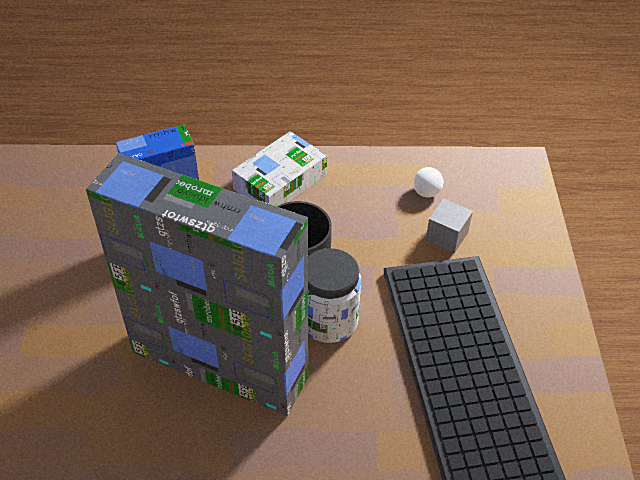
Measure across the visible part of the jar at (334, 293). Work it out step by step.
True size ≈ 11.6 cm
Edges: (334, 249), (334, 341)
Apparent size = 341 - 249 = 92 px
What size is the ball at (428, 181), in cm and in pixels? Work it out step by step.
True size ≈ 4.1 cm
Edges: (428, 167), (428, 196)
Apparent size = 196 - 167 = 29 px
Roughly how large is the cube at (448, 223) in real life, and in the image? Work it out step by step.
True size ≈ 6.1 cm
Edges: (439, 246), (457, 205)
Apparent size = sqrt((457 - 439)^2 + (246 - 205)^2) = 45 px
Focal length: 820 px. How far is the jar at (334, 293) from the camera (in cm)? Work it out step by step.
Depth = focal length * true size / apparent size = 820 * 11.6 / 92 = 103.4 cm
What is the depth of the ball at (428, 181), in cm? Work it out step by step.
Depth = focal length * true size / apparent size = 820 * 4.1 / 29 = 115.9 cm
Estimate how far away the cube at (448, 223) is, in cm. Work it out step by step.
Depth = focal length * true size / apparent size = 820 * 6.1 / 45 = 111.2 cm
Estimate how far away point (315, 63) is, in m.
2.384
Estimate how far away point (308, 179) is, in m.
1.185
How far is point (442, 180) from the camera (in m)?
1.169
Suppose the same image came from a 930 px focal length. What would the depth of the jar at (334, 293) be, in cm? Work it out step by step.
Depth = focal length * true size / apparent size = 930 * 11.6 / 92 = 117.3 cm
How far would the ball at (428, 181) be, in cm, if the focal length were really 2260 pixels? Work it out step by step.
Depth = focal length * true size / apparent size = 2260 * 4.1 / 29 = 319.5 cm
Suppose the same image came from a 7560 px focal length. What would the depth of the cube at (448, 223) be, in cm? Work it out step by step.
Depth = focal length * true size / apparent size = 7560 * 6.1 / 45 = 1024.8 cm
